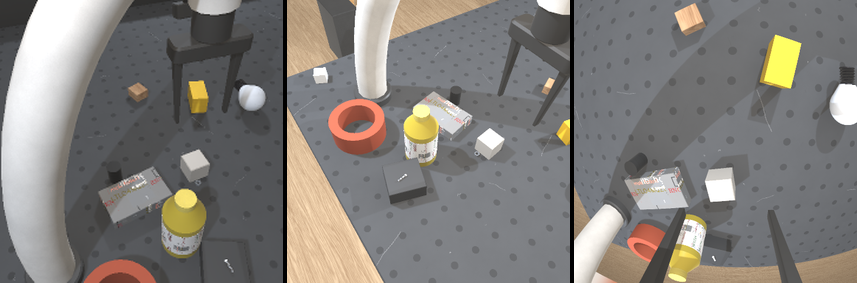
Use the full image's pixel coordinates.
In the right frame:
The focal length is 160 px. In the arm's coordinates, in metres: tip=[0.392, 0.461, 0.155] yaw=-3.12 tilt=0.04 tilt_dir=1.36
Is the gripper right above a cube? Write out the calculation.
Cube: at (721, 184)
Where the gripper would land: (730, 162)
Gap right in the image ≈ -0.012 m
Gap up in the image ≈ -0.017 m
Image right, in the arm's axes = (cos(yaw), sin(yaw)) = (cos(-3.12), sin(-3.12)) = (-1.000, -0.022)
Image up, in the arm's axes = (-sin(yaw), cos(yaw)) = (0.022, -1.000)
Move = gap right * image right + gap up * image up = -0.012 * (-1.000, -0.022) + (-0.017) * (0.022, -1.000) = (0.012, 0.017) m
Target = tip + move = (0.392, 0.461) + (0.012, 0.017) = (0.404, 0.478) m
Distance to move = sqrt(0.012^2 + 0.017^2) = 0.021 m
Lined up (within 0.02 m)? 0.021 >= 0.02, so no
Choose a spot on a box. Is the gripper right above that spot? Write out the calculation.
Box: at (659, 189)
Where the gripper would land: (730, 162)
Gap right in the image ≈ -0.125 m
Gap up in the image ≈ -0.044 m
Image right, in the arm's axes = (cos(yaw), sin(yaw)) = (cos(-3.12), sin(-3.12)) = (-1.000, -0.022)
Image up, in the arm's axes = (-sin(yaw), cos(yaw)) = (0.022, -1.000)
Move = gap right * image right + gap up * image up = -0.125 * (-1.000, -0.022) + (-0.044) * (0.022, -1.000) = (0.124, 0.047) m
Target = tip + move = (0.392, 0.461) + (0.124, 0.047) = (0.516, 0.508) m
Distance to move = sqrt(0.124^2 + 0.047^2) = 0.133 m
Lined up (within 0.02 m)? 0.133 >= 0.02, so no
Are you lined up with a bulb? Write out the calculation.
Bulb: at (847, 99)
Where the gripper would land: (730, 162)
Gap right in the image ≈ 0.159 m
Gap up in the image ≈ 0.114 m
Image right, in the arm's axes = (cos(yaw), sin(yaw)) = (cos(-3.12), sin(-3.12)) = (-1.000, -0.022)
Image up, in the arm's axes = (-sin(yaw), cos(yaw)) = (0.022, -1.000)
Move = gap right * image right + gap up * image up = 0.159 * (-1.000, -0.022) + 0.114 * (0.022, -1.000) = (-0.156, -0.117) m
Target = tip + move = (0.392, 0.461) + (-0.156, -0.117) = (0.236, 0.344) m
Distance to move = sqrt((-0.156)^2 + (-0.117)^2) = 0.195 m
Lined up (within 0.02 m)? 0.195 >= 0.02, so no
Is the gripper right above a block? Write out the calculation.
Block: at (780, 62)
Where the gripper would land: (730, 162)
Gap right in the image ≈ 0.062 m
Gap up in the image ≈ 0.151 m
Image right, in the arm's axes = (cos(yaw), sin(yaw)) = (cos(-3.12), sin(-3.12)) = (-1.000, -0.022)
Image up, in the arm's axes = (-sin(yaw), cos(yaw)) = (0.022, -1.000)
Move = gap right * image right + gap up * image up = 0.062 * (-1.000, -0.022) + 0.151 * (0.022, -1.000) = (-0.059, -0.152) m
Target = tip + move = (0.392, 0.461) + (-0.059, -0.152) = (0.333, 0.309) m
Distance to move = sqrt((-0.059)^2 + (-0.152)^2) = 0.163 m
Lined up (within 0.02 m)? 0.163 >= 0.02, so no
